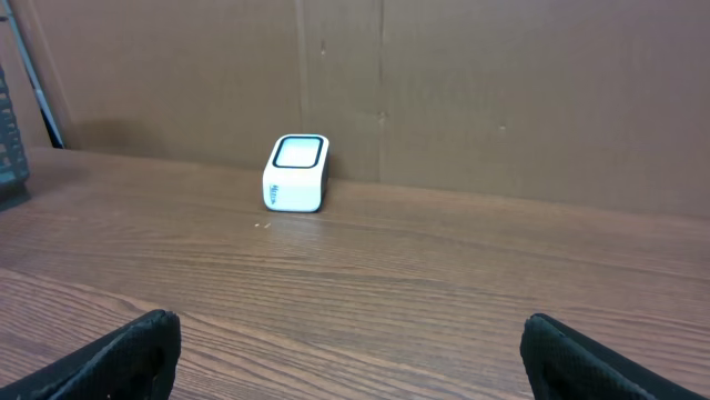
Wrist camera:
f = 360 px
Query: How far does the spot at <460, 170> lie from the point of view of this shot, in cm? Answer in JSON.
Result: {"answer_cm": 60.5}
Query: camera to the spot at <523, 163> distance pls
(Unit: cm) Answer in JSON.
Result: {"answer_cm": 56.9}
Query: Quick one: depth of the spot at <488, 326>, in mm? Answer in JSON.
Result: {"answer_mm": 340}
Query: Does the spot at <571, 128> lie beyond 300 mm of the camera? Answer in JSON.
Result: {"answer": true}
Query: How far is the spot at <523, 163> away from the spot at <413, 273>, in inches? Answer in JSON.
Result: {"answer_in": 11.4}
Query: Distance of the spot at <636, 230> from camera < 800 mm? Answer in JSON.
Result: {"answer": true}
